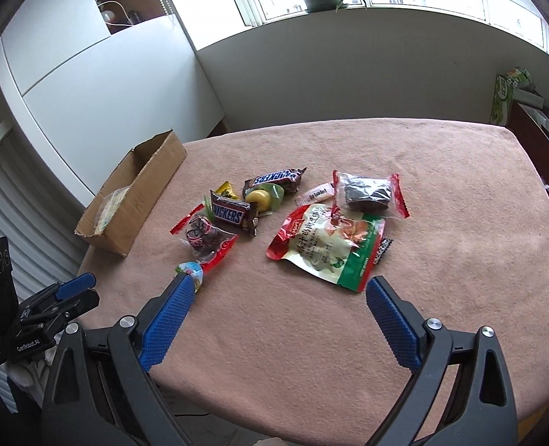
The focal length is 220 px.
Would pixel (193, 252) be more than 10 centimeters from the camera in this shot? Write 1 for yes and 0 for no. 1
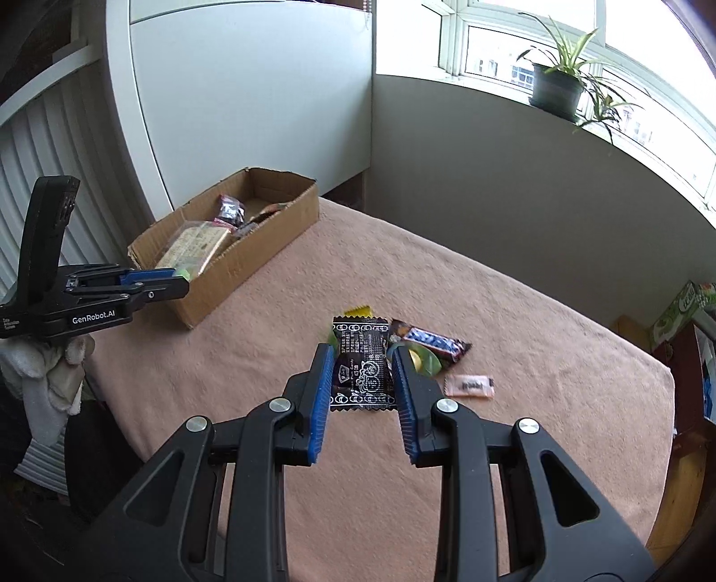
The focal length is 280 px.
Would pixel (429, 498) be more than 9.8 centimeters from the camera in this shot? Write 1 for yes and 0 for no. 1
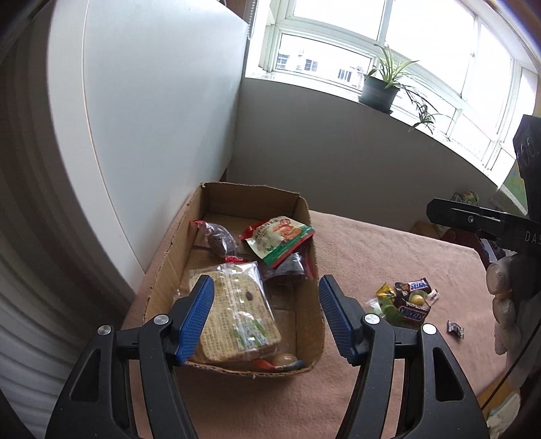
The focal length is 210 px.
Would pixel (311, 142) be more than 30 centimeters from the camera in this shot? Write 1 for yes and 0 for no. 1
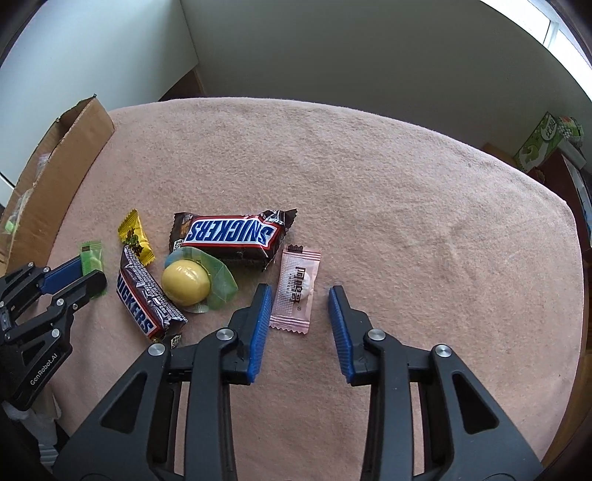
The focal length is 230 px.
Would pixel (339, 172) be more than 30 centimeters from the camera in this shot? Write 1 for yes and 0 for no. 0
